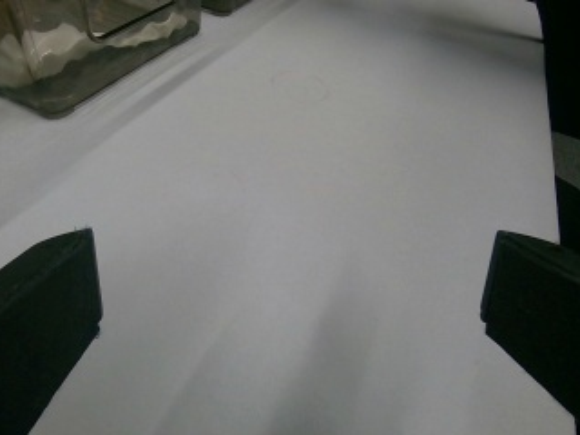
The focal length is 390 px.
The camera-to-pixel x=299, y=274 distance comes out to 17 centimetres.
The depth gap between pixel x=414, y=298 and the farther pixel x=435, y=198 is 5 centimetres.
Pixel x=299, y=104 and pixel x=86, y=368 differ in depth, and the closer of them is pixel x=86, y=368.
